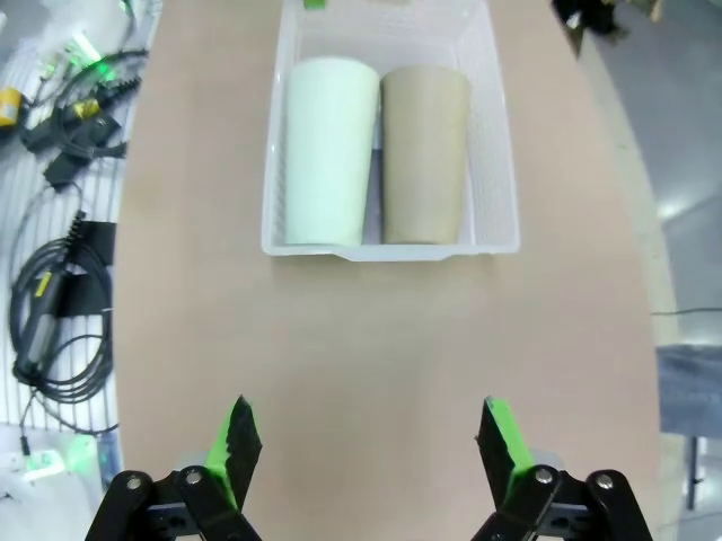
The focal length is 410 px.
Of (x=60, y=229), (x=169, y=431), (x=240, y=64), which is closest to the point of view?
(x=169, y=431)

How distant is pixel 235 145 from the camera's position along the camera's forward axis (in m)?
0.401

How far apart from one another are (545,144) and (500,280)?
7.20 inches

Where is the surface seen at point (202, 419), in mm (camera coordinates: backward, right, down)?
(-344, -151, 127)

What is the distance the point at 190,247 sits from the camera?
0.375 meters

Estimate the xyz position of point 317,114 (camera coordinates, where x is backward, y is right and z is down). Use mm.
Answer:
(-309, -39, -135)

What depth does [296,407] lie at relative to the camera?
35.5 centimetres

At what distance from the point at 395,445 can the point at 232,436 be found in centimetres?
27.4

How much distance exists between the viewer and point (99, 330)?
0.484 meters

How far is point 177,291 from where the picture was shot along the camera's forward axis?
1.200ft

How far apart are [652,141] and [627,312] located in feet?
5.446

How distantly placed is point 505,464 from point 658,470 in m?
0.448

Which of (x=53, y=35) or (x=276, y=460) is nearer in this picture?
(x=276, y=460)

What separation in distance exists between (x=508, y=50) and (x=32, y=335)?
2.458 ft

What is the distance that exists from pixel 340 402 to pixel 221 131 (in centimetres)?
30.5

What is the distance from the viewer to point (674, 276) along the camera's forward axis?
1.368 meters

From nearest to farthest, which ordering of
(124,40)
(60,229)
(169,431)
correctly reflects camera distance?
(169,431), (60,229), (124,40)

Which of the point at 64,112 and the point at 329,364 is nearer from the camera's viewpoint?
the point at 329,364

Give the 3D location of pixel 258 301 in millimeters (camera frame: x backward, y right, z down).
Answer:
(-371, -100, 17)

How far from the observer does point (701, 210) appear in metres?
1.452

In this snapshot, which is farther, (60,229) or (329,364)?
(60,229)

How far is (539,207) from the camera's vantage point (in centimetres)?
41.7

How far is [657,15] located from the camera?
1.691 meters
